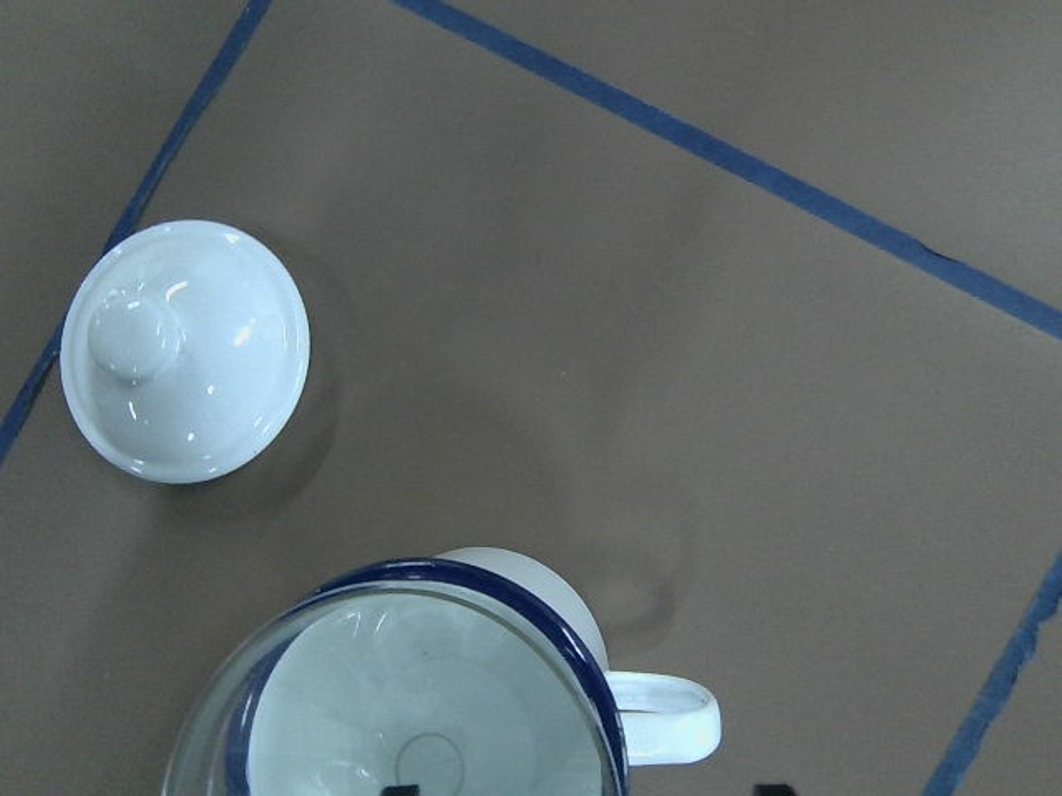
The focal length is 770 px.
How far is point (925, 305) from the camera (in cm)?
29.5
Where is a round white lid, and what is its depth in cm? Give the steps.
Location: (186, 332)
Edge pixels: (185, 221), (185, 481)
Apparent size = 481 - 221 = 260 px
Real size ~ 10.8 cm
Depth = focal length * real size / apparent size = 770 * 10.8 / 260 = 32.0 cm
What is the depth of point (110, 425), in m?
0.310
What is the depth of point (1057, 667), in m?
0.278
